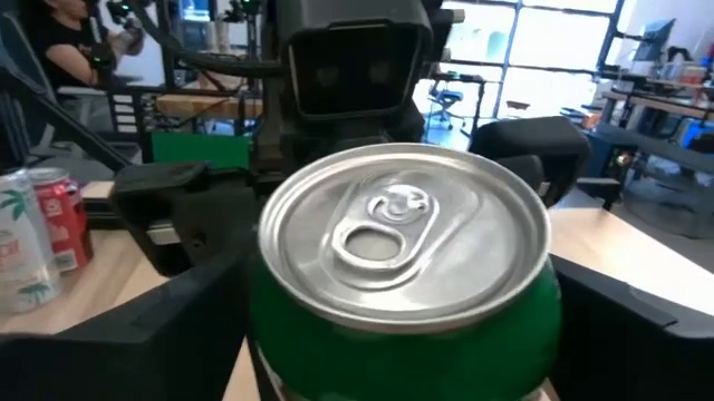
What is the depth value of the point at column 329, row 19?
4.4 inches
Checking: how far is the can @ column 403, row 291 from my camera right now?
2.6 inches
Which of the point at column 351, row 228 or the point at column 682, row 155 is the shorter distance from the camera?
the point at column 351, row 228
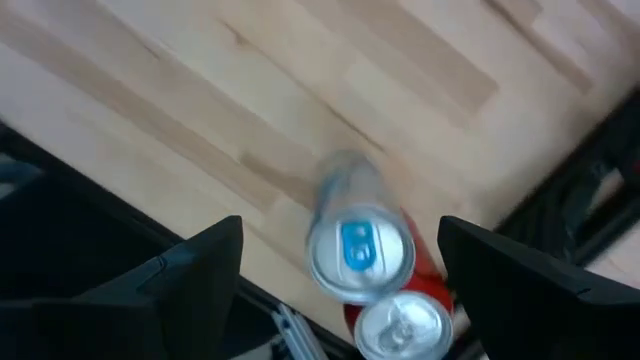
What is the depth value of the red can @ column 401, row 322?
7.0 inches
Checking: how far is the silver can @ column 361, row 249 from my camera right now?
6.1 inches
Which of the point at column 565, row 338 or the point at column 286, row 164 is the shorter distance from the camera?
the point at column 565, row 338
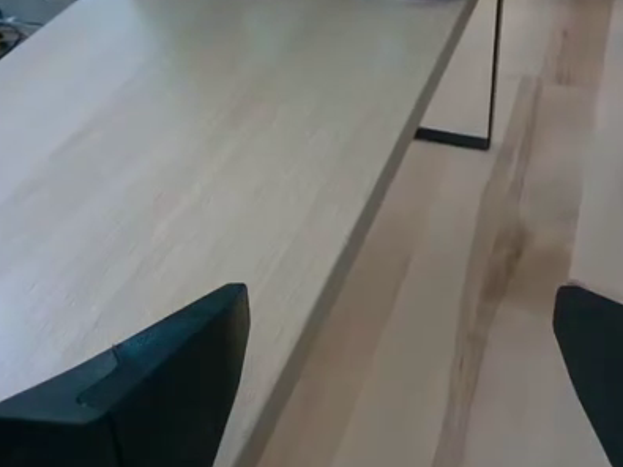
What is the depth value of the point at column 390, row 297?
11.5 inches
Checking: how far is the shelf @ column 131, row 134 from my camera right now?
7.4 inches
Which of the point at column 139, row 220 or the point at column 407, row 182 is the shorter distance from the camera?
the point at column 139, row 220
